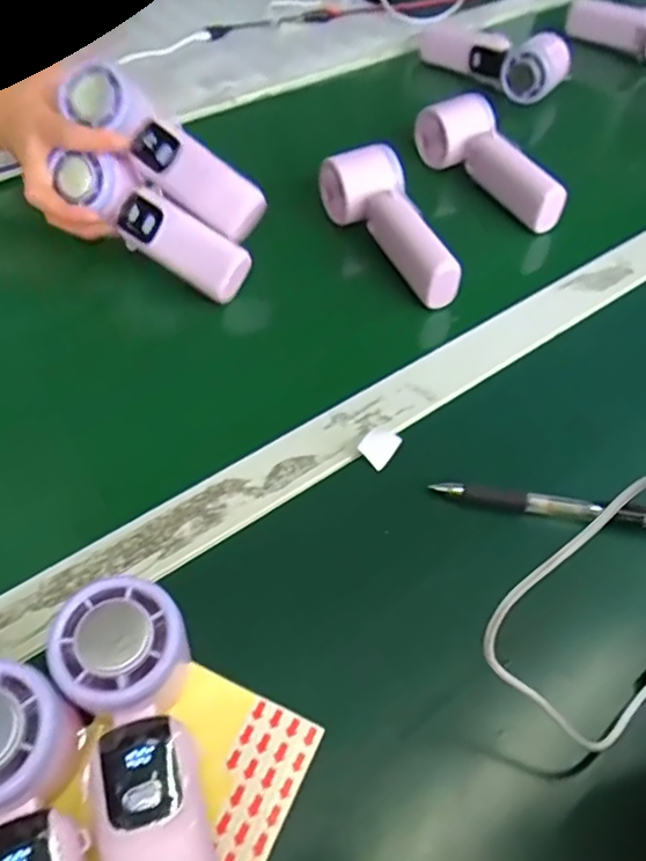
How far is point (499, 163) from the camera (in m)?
0.58
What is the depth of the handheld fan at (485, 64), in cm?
76.7
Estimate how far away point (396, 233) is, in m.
0.51
